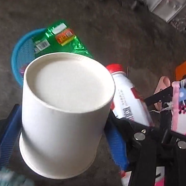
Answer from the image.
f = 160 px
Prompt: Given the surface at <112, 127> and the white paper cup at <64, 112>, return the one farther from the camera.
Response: surface at <112, 127>

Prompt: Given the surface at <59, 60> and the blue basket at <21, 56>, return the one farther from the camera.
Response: blue basket at <21, 56>

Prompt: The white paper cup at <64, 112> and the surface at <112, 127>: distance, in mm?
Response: 36

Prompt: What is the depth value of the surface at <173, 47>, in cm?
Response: 122.8

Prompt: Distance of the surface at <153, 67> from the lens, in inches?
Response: 39.3

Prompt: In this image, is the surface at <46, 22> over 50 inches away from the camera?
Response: no

